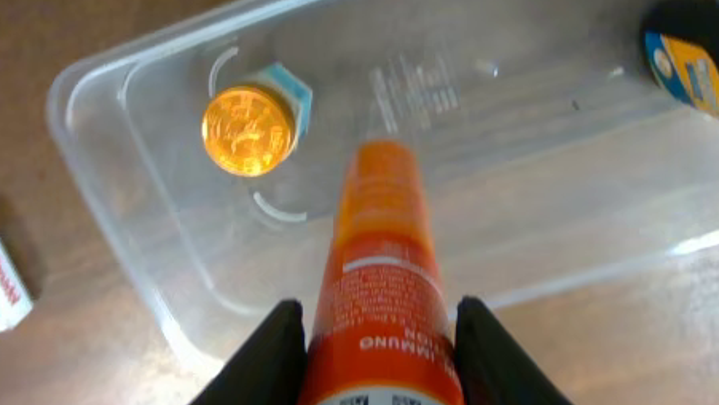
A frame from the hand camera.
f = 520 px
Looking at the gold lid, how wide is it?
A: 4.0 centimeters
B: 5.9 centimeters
A
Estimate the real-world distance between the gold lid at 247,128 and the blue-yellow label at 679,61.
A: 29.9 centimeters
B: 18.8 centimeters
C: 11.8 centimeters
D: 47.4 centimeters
B
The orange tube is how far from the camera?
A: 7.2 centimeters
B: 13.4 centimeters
A
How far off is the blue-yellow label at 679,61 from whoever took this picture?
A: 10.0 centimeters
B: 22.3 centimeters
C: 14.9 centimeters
B
